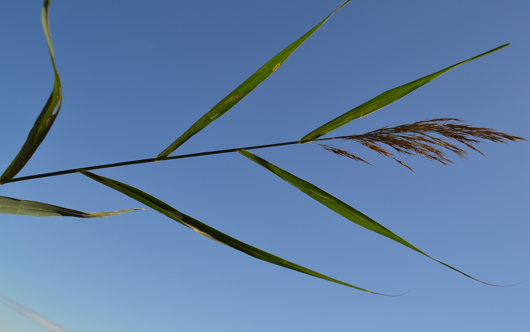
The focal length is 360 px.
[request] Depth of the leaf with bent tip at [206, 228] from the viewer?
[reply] 0.441 m or so.
